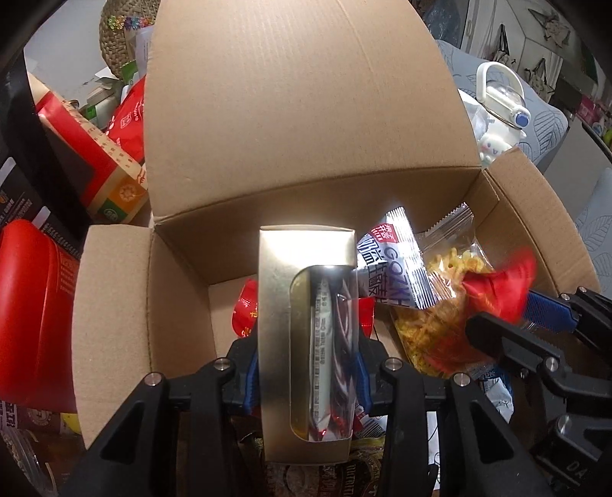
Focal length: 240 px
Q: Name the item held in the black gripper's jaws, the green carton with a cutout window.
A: The carton is gold, not green.
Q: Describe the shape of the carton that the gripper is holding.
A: It is a tall, narrow rectangular box with a cutout window.
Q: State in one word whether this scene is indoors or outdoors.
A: Indoors
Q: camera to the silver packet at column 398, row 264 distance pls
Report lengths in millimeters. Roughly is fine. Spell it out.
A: one hundred thirty millimetres
